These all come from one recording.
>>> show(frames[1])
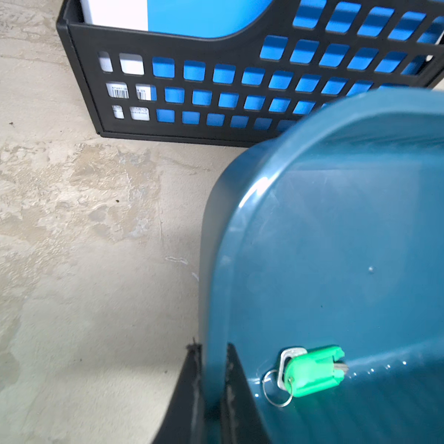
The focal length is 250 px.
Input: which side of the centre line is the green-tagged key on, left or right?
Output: right
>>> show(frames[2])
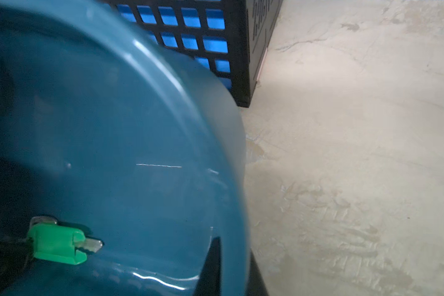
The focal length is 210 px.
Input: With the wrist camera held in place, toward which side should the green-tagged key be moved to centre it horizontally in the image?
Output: right
